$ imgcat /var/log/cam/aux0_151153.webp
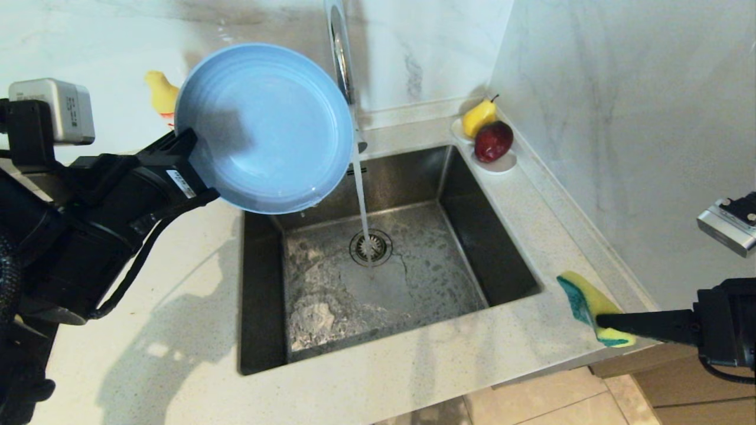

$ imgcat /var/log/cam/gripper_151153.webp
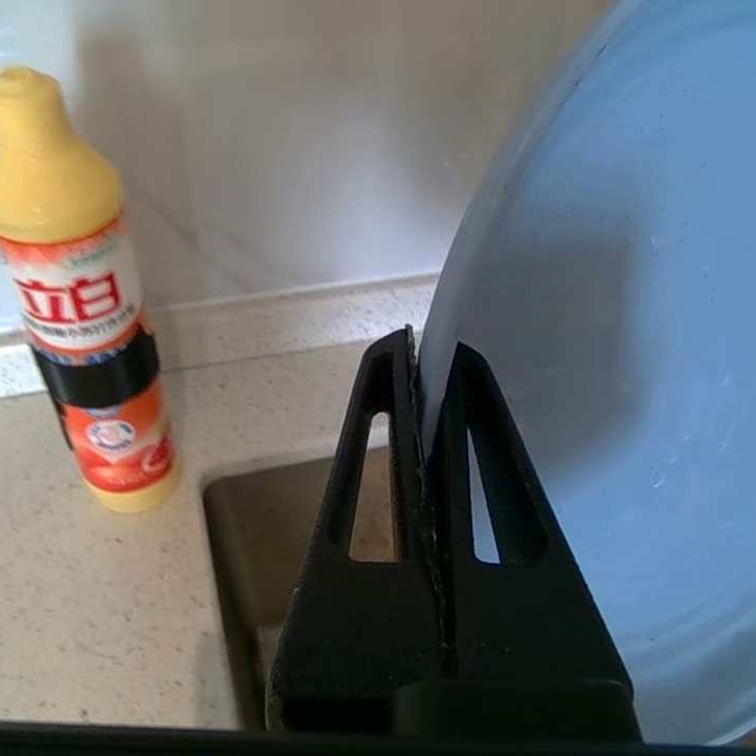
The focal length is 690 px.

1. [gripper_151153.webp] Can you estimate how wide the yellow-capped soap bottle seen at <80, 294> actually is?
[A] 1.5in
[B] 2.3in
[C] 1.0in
[B]
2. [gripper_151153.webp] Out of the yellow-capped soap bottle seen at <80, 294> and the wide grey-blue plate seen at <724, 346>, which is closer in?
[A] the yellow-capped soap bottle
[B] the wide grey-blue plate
[B]
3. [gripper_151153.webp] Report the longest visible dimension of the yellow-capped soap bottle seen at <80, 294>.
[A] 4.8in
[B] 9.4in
[B]
